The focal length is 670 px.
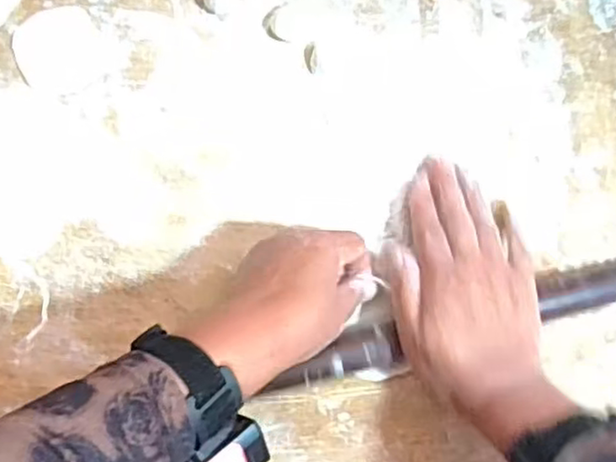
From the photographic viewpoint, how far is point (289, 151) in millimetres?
524

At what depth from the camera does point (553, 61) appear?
1.817ft

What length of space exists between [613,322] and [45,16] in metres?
0.501

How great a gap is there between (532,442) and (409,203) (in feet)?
0.603

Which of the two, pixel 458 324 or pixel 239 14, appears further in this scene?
pixel 239 14

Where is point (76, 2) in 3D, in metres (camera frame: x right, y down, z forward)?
(-0.185, -0.183, 0.511)

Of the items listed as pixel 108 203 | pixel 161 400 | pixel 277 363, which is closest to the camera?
pixel 161 400

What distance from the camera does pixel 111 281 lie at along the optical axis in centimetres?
49.8

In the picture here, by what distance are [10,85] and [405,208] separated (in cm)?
32.1

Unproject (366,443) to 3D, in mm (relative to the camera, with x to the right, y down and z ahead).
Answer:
(41, 154, 511)

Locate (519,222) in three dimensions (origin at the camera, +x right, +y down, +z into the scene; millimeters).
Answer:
(163, -8, 542)

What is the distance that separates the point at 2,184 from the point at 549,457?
1.345 ft

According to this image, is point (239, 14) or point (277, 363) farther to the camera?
point (239, 14)

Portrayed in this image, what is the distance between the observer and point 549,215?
1.785 ft

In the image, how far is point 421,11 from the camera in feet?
1.783

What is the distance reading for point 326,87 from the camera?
0.530m

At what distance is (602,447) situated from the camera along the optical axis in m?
0.396

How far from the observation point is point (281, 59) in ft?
1.726

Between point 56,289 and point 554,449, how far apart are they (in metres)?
0.345

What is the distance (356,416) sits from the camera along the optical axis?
0.512 meters

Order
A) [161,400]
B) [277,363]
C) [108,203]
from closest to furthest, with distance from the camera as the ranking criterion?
1. [161,400]
2. [277,363]
3. [108,203]

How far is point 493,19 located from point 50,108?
362mm
